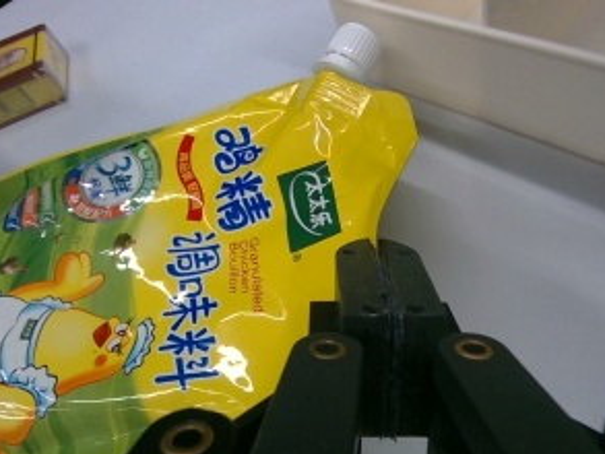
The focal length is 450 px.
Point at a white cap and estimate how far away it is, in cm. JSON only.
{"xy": [352, 56], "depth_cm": 17.7}
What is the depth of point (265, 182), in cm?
16.5
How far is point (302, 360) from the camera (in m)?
0.070
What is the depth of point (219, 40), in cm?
26.2
